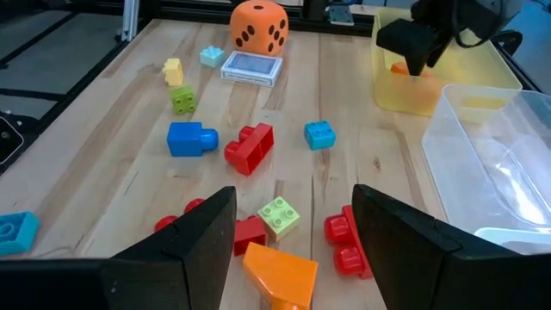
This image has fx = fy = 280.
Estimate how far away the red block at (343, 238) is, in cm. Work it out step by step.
Physical size ~ 5.5 cm
Opposite edges: (336, 215), (354, 274)
Apparent size = sqrt((354 - 336)**2 + (274 - 215)**2) = 62 px
Distance from the camera = focal length * physical size / apparent size = 280 * 5.5 / 62 = 24.8 cm
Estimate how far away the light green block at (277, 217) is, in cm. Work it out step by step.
Physical size ~ 3.4 cm
Opposite edges: (267, 204), (289, 231)
Apparent size = sqrt((289 - 267)**2 + (231 - 204)**2) = 35 px
Distance from the camera = focal length * physical size / apparent size = 280 * 3.4 / 35 = 27.2 cm
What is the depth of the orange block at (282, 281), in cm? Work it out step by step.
Physical size ~ 5.8 cm
Opposite edges: (245, 270), (313, 291)
Apparent size = sqrt((313 - 245)**2 + (291 - 270)**2) = 71 px
Distance from the camera = focal length * physical size / apparent size = 280 * 5.8 / 71 = 22.9 cm
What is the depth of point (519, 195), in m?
0.337
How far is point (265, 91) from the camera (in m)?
0.458
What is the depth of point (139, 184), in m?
0.324
